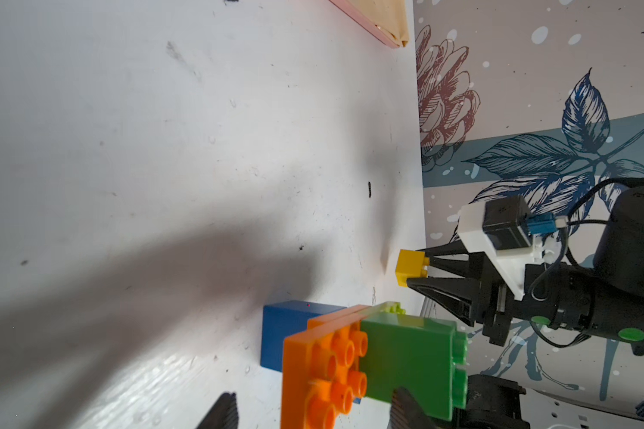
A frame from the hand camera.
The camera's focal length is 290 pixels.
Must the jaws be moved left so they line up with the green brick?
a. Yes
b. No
b. No
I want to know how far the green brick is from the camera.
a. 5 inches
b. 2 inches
a. 5 inches
